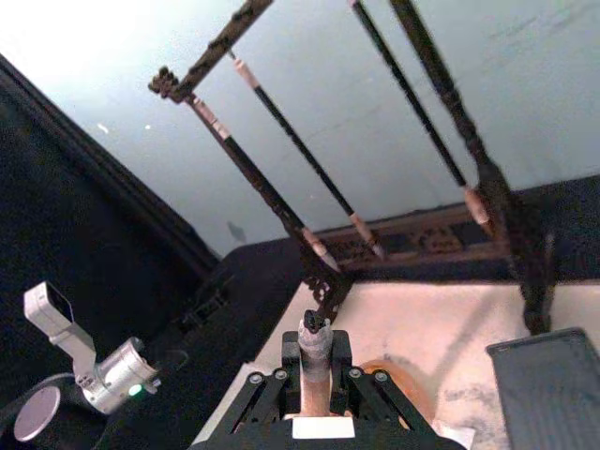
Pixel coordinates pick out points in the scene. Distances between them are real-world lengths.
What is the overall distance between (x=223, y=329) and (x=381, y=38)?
595mm

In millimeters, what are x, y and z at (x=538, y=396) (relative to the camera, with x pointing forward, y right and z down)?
(228, 150, 106)

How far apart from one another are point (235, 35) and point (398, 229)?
0.23m

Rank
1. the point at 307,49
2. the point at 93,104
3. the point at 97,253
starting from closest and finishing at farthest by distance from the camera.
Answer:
1. the point at 307,49
2. the point at 93,104
3. the point at 97,253

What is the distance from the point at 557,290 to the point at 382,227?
0.16 meters

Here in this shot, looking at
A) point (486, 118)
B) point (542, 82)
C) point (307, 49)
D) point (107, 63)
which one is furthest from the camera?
point (107, 63)

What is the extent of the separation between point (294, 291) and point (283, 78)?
33.5cm

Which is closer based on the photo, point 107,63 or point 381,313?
point 381,313

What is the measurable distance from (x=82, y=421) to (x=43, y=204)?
0.66 m

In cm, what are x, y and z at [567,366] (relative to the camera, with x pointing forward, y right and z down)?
(22.9, 16.9, 8.8)

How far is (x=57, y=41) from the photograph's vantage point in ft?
2.48

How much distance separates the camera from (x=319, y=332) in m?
0.15

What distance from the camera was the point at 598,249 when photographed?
32.8 cm

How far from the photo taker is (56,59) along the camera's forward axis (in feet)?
2.64

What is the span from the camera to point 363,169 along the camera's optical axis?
0.57 metres

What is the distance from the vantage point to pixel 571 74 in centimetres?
34.7

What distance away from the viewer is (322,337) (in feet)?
0.48

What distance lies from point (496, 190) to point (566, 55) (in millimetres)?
173

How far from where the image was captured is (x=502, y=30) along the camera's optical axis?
0.35m

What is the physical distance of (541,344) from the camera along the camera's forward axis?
0.810 ft

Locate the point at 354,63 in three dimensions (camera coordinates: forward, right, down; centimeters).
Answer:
(45.4, 7.0, -20.0)

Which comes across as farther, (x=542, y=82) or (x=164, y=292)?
(x=164, y=292)

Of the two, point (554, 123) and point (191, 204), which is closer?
point (554, 123)
